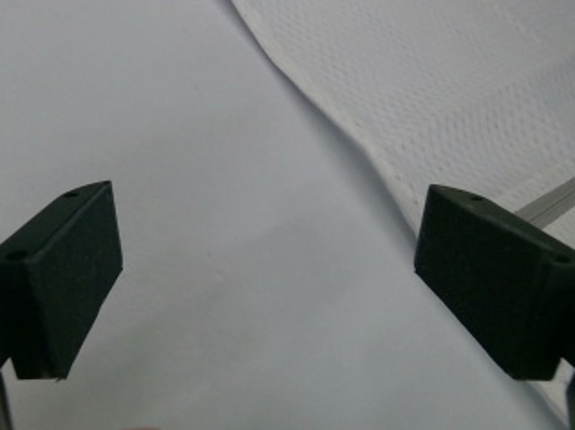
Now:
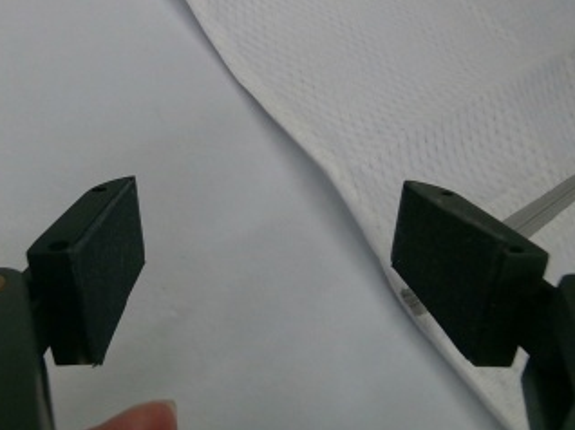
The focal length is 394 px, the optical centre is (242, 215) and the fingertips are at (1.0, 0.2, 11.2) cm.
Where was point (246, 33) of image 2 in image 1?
[281, 19]
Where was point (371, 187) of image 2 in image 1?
[406, 166]
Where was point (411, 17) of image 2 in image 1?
[436, 11]
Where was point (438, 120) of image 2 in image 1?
[466, 107]
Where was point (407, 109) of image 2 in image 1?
[435, 97]
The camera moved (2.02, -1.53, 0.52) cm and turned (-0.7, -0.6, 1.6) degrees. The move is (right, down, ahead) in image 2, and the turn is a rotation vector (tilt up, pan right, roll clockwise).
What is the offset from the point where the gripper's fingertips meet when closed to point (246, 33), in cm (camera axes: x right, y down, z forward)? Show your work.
Match in image 1: (281, 19)
Lens distortion: small
With the camera's turn undone = (281, 19) rotated by (0.7, 0.6, -1.6) degrees = (280, 12)
Disparity in x = 280 - 246 = 34 px
Pixels from centre = 280 - 242 = 38 px
Depth = (focal length * move right - pixels from centre * move ahead) / disparity = (394 * 2.02 - 38 * 0.52) / 34 = (795.88 - 19.76) / 34 = 776.12 / 34 = 22.8 cm
Right of the camera = (x - centre x) * depth / focal length = (246 - 242) * 22.8 / 394 = 0.2 cm
Down from the camera = (y - centre y) * depth / focal length = (33 - 215) * 22.8 / 394 = -10.5 cm
From the fingertips = (right, down, depth) - fingertips = (0.2, -10.5, 22.8) - (1.0, 0.2, 11.2) = (-0.8, -10.7, 11.6) cm
If I closed now, would that point be between the fingertips? no
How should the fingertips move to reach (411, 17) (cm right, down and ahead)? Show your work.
Match in image 1: (436, 11)
Lens distortion: small
With the camera's turn undone = (436, 11) rotated by (0.7, 0.6, -1.6) degrees = (437, -2)
Disparity in x = 437 - 411 = 26 px
Pixels from centre = 437 - 242 = 195 px
Depth = (focal length * move right - pixels from centre * move ahead) / disparity = (394 * 2.02 - 195 * 0.52) / 26 = (795.88 - 101.4) / 26 = 694.48 / 26 = 26.7 cm
Right of the camera ≈ 11.6 cm
Down from the camera ≈ -13.6 cm
From the fingertips = (right, down, depth) - fingertips = (11.6, -13.6, 26.7) - (1.0, 0.2, 11.2) = (10.6, -13.8, 15.5) cm
If I closed now, would that point be between the fingertips? no
